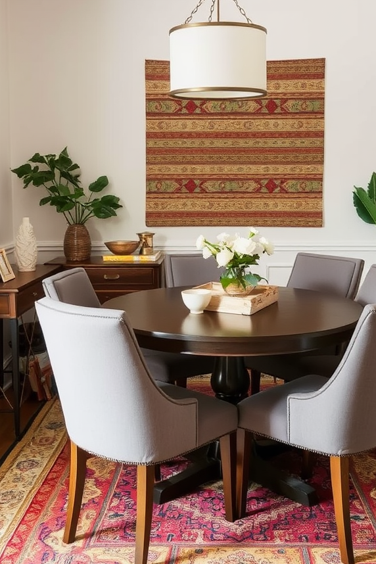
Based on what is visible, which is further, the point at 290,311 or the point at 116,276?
the point at 116,276

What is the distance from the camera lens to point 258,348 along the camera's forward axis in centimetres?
262

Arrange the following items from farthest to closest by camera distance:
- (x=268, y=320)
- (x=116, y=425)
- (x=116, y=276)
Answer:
(x=116, y=276) → (x=268, y=320) → (x=116, y=425)

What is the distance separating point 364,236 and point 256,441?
2031 mm

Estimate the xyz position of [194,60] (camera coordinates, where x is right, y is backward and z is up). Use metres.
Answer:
(0.03, -2.87, 0.91)

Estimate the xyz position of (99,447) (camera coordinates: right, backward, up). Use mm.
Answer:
(-313, -2538, -586)

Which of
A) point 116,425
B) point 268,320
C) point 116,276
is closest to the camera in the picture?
point 116,425

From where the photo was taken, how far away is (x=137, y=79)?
16.1 feet

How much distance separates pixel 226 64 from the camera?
9.33 feet

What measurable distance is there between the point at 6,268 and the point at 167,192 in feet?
4.69

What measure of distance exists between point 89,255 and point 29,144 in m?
0.90

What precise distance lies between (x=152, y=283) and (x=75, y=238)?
2.12 ft

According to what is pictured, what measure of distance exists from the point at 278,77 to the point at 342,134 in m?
0.60

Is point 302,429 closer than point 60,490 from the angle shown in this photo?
Yes

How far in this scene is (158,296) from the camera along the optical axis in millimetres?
3535

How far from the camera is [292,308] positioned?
10.4 feet

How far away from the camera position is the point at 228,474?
2.83 m

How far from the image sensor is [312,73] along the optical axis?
4812mm

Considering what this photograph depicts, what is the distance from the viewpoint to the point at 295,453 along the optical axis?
11.6 ft

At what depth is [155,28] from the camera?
4.83 metres

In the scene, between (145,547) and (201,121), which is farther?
(201,121)

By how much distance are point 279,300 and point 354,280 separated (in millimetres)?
605

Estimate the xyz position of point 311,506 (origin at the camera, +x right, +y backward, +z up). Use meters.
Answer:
(0.52, -2.98, -0.94)
